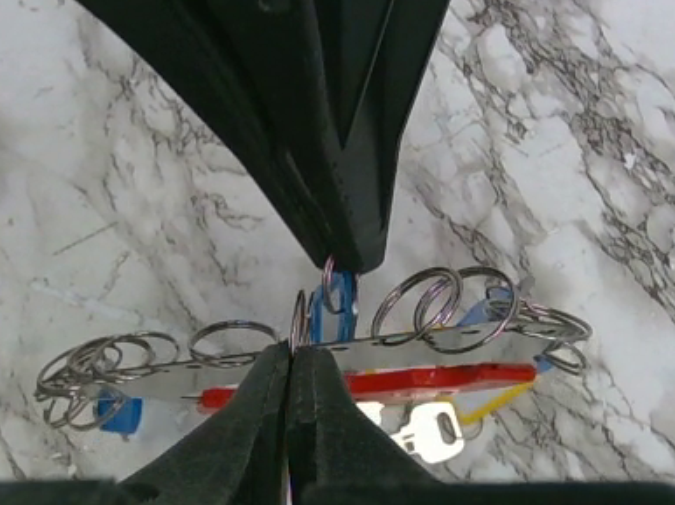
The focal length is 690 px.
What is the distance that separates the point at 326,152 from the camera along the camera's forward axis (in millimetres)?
127

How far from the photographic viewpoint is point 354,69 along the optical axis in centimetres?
13.4

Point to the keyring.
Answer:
(438, 343)

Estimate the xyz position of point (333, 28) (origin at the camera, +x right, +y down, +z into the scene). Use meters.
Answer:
(-0.001, -0.041, 0.129)

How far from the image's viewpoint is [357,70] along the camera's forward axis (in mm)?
134

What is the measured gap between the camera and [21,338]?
0.995 ft

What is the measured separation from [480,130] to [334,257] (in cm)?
21.6

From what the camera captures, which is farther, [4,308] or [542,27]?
[542,27]

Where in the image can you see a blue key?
[327,310]

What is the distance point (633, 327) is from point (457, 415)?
0.311 ft

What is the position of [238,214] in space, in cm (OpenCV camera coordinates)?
(-4.7, -1.8, 32.7)

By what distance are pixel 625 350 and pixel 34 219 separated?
0.282 meters

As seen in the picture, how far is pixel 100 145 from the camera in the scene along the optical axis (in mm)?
335

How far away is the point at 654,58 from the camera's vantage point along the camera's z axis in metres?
0.368

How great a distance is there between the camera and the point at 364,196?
0.149m

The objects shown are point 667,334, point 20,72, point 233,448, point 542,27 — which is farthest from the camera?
point 542,27

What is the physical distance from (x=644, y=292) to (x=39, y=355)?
0.279 metres

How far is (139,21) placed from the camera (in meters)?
0.111

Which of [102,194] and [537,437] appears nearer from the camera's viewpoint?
[537,437]
